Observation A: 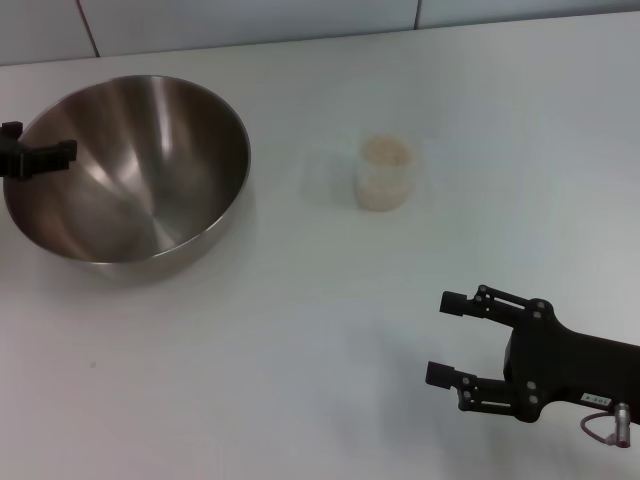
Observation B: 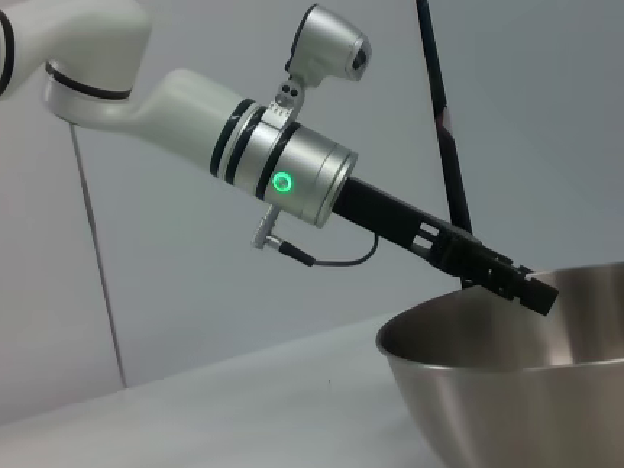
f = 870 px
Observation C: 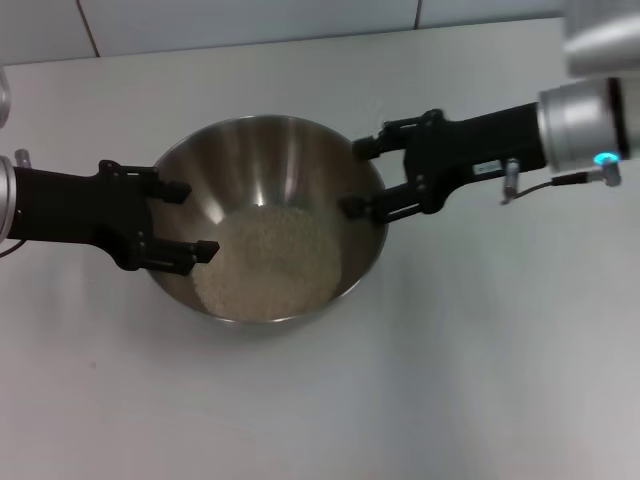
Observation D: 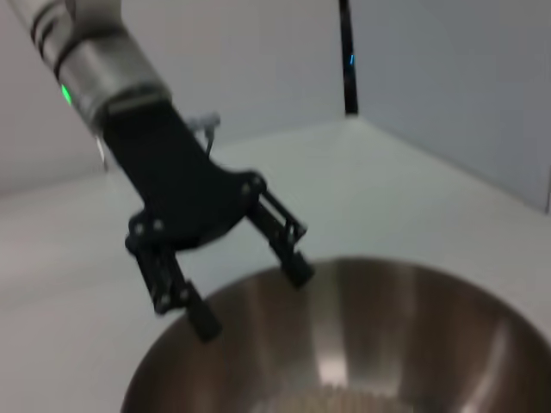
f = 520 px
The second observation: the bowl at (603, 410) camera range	39.1 centimetres
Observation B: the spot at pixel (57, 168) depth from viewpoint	87.8 centimetres
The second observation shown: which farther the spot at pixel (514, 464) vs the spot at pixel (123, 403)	the spot at pixel (123, 403)
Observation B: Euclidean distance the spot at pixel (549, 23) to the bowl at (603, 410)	51.6 centimetres
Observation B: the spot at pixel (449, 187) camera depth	104.7 centimetres
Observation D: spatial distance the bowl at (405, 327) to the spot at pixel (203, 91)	58.0 centimetres
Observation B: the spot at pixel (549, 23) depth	81.6 centimetres
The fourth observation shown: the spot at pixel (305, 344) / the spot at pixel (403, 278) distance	8.2 centimetres
